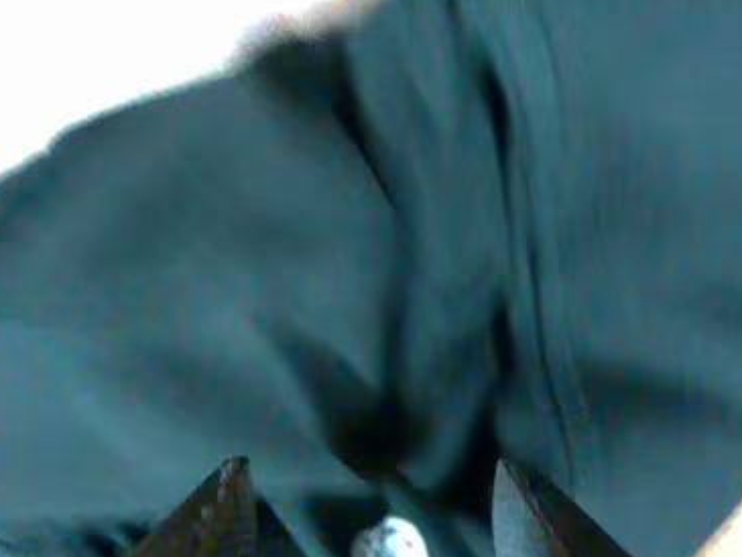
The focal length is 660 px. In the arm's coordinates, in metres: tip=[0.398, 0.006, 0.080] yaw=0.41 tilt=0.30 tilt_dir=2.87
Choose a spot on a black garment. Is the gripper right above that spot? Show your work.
Black garment: pixel (411, 253)
Going straight down, the gripper lands at: (465, 305)
Offset right in the picture ≈ -0.015 m
Offset up in the picture ≈ 0.013 m
Picture right, in the arm's axes = (cos(yaw), sin(yaw)) = (cos(0.41), sin(0.41)) = (0.917, 0.399)
Picture up, in the arm's axes = (-sin(yaw), cos(yaw)) = (-0.399, 0.917)
Move = offset right · picture right + offset up · picture up = -0.015 · (0.917, 0.399) + 0.013 · (-0.399, 0.917) = (-0.019, 0.006) m
New position = tip + move = (0.398, 0.006) + (-0.019, 0.006) = (0.379, 0.012) m
Length of the move = √((-0.019)² + 0.006²) = 0.01992 m
Lined up (within 0.02 m)? 0.01992 < 0.02, so yes
